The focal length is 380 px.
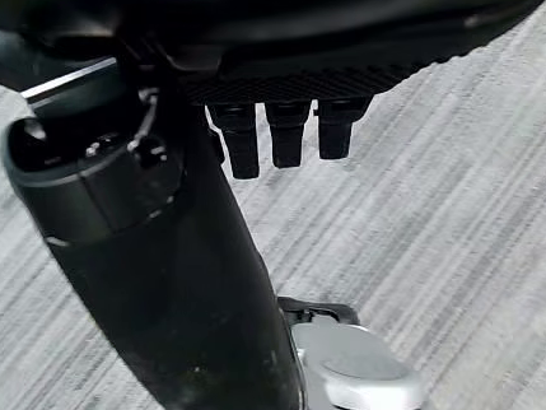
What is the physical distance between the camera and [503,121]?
671 mm

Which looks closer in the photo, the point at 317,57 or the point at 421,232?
the point at 317,57

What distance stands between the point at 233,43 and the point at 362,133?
0.649 meters

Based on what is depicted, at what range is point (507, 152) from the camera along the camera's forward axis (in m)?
0.666

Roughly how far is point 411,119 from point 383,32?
0.671m

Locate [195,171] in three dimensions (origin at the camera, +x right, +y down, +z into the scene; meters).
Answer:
(-0.014, -0.006, 0.067)

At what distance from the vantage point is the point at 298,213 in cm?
65.8

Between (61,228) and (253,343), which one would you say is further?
(253,343)

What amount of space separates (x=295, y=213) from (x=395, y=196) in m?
0.167

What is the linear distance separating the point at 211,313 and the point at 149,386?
3.5 cm

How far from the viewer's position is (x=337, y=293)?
2.107ft

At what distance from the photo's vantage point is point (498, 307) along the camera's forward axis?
2.112 ft

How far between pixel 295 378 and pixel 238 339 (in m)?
0.040

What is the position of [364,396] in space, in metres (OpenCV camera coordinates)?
(0.071, 0.151, 0.310)

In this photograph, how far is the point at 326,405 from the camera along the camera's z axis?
28.6 centimetres

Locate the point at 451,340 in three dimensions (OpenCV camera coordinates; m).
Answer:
(0.283, 0.216, 0.638)

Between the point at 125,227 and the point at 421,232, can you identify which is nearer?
the point at 125,227

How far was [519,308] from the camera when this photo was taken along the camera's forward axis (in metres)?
0.644

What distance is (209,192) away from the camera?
2.84 inches

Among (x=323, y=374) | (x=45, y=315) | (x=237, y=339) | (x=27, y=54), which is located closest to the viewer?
(x=27, y=54)

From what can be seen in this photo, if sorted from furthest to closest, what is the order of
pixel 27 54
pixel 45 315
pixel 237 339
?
pixel 45 315 → pixel 237 339 → pixel 27 54

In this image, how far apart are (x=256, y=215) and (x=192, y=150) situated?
0.598 metres

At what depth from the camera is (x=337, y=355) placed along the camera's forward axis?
35.1 cm
